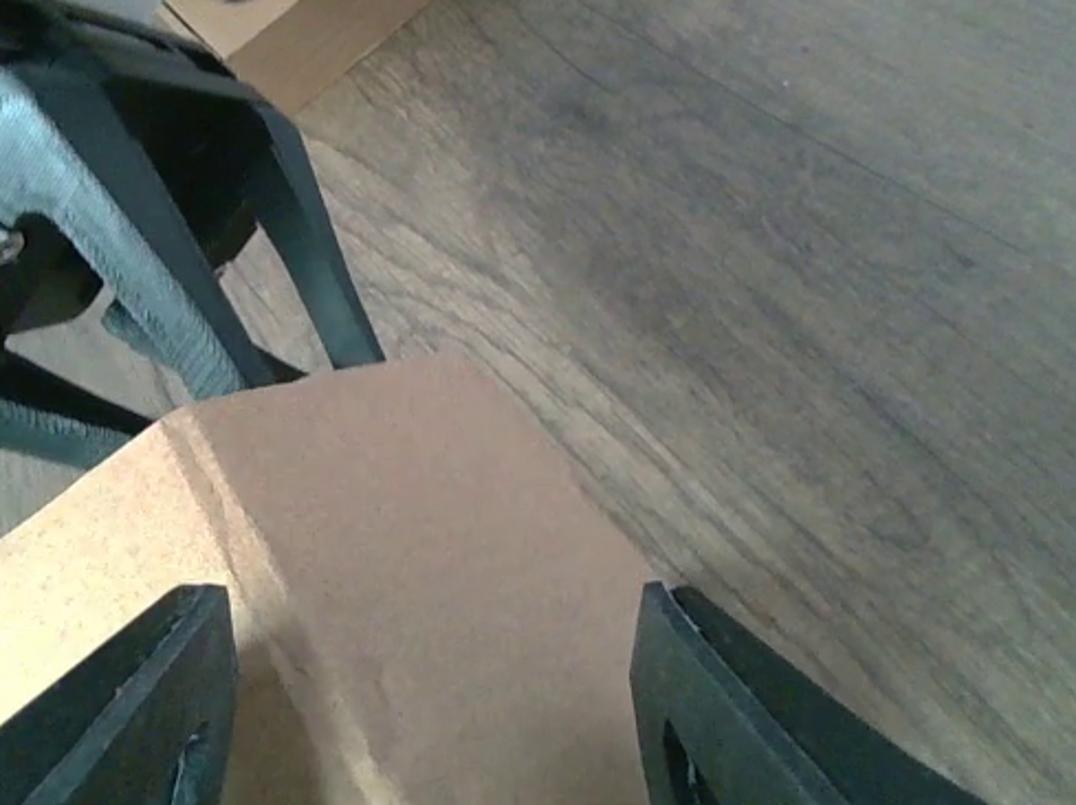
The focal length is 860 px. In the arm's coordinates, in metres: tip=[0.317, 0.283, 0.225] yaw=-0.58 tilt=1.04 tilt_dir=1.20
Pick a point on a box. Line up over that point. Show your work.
Box: at (436, 599)
Going straight down, the gripper lands at: (447, 644)
Gap right in the picture ≈ -0.003 m
Gap up in the picture ≈ 0.006 m
Picture right, in the arm's axes = (cos(yaw), sin(yaw)) = (cos(-0.58), sin(-0.58)) = (0.836, -0.548)
Picture up, in the arm's axes = (-sin(yaw), cos(yaw)) = (0.548, 0.836)
Move = gap right · picture right + gap up · picture up = -0.003 · (0.836, -0.548) + 0.006 · (0.548, 0.836) = (0.001, 0.007) m
Target = tip + move = (0.317, 0.283) + (0.001, 0.007) = (0.318, 0.290) m
Length of the move = √(0.001² + 0.007²) = 0.007 m
Already lined up (within 0.02 m)? 0.007 < 0.02, so yes
